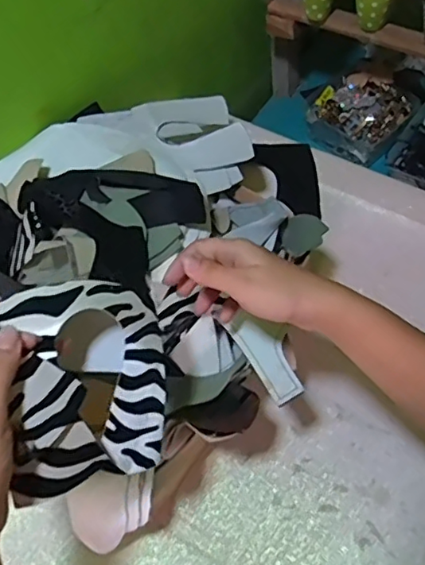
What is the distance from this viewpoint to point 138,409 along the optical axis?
1.345 feet

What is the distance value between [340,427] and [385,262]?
0.218m

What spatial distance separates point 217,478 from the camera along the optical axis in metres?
0.614

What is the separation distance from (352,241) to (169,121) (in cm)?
28.4

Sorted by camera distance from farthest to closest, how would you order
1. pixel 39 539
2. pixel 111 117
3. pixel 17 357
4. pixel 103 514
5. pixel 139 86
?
pixel 139 86, pixel 111 117, pixel 39 539, pixel 103 514, pixel 17 357

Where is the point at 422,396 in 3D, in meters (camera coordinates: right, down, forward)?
(0.149, 0.080, 0.409)

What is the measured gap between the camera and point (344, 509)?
1.934ft

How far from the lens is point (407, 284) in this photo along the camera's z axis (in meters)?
0.709

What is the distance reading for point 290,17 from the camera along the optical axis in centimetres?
84.7

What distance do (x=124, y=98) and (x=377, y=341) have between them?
21.03 inches

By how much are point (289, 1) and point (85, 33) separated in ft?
1.134

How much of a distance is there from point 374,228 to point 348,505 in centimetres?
33.6

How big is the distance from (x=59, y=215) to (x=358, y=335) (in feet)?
1.061

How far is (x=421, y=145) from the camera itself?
912mm

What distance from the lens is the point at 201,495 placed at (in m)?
0.610

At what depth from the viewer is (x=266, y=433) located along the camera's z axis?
627 millimetres

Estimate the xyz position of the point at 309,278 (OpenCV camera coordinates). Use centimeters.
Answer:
(7.0, -0.4, 41.1)

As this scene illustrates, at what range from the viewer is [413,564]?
1.829ft

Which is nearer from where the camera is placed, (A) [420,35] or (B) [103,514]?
(B) [103,514]

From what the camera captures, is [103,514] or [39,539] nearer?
[103,514]

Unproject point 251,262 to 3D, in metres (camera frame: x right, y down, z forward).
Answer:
(0.029, -0.015, 0.416)

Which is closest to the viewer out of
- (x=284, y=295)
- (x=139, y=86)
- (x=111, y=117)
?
(x=284, y=295)

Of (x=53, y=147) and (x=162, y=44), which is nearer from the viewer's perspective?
(x=53, y=147)
